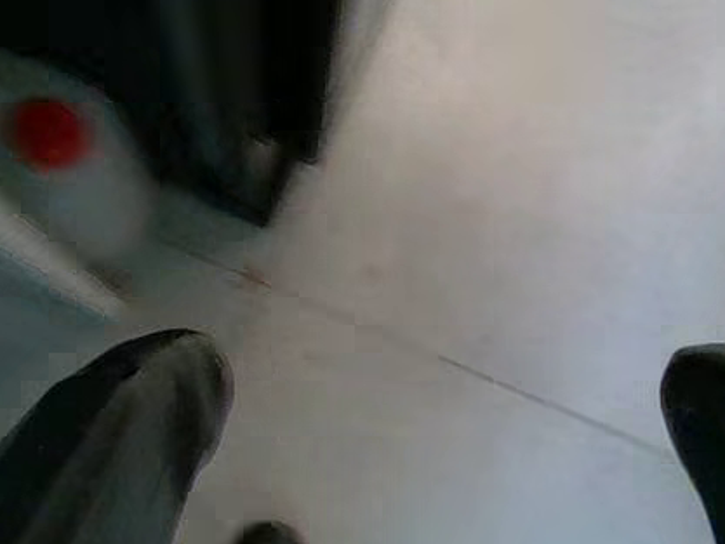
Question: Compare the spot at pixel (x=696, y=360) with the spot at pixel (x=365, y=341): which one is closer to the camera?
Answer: the spot at pixel (x=696, y=360)

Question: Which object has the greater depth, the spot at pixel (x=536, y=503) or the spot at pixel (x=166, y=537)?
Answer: the spot at pixel (x=536, y=503)

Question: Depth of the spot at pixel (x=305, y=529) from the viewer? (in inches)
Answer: 24.6 inches

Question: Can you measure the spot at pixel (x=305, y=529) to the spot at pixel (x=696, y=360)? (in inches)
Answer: 22.9 inches

